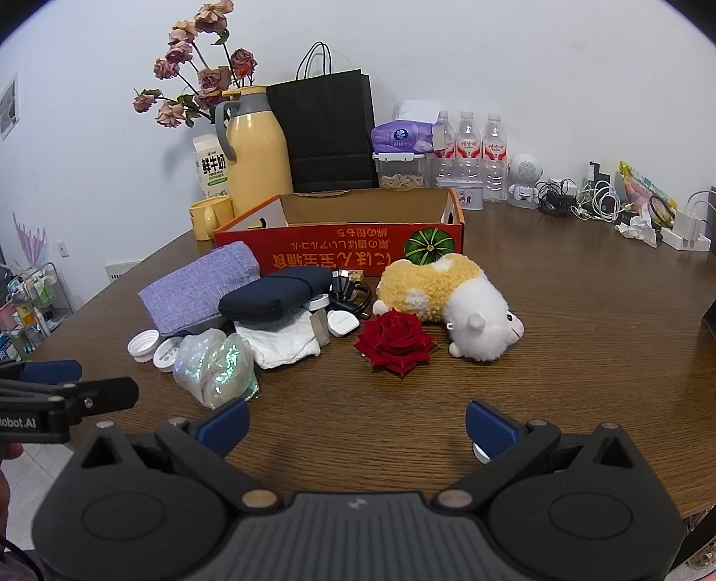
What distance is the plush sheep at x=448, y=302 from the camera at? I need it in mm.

About 283 mm.

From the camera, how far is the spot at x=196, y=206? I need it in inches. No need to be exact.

That's 26 in.

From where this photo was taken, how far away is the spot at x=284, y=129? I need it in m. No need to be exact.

About 0.68 m from the camera.

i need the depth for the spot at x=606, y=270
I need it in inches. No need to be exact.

The spot at x=606, y=270 sits about 16 in away.

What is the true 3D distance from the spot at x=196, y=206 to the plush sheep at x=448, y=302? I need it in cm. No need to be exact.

63 cm or so.

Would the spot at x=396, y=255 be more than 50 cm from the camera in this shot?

No

